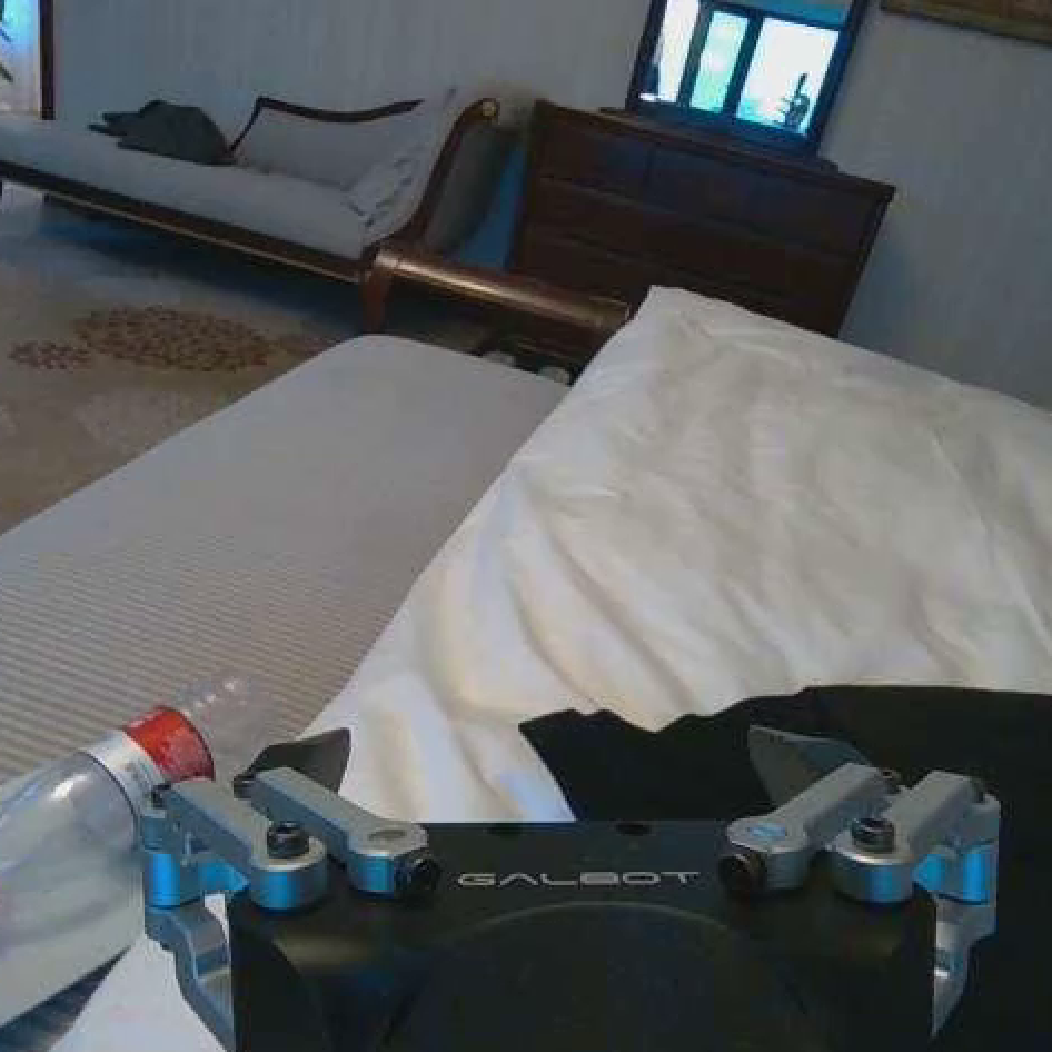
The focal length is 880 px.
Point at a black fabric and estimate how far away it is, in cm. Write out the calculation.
Position in the image: (176, 132)
Edges: (103, 115), (225, 141)
Span in pixels = sqrt((225 - 103)^2 + (141 - 115)^2) = 125 px
Physical span ≈ 47.5 cm
Depth = focal length * physical span / span in pixels = 880 * 47.5 / 125 = 334.4 cm
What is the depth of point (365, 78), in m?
3.323
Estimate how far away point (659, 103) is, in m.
3.118
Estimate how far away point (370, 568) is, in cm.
87.7
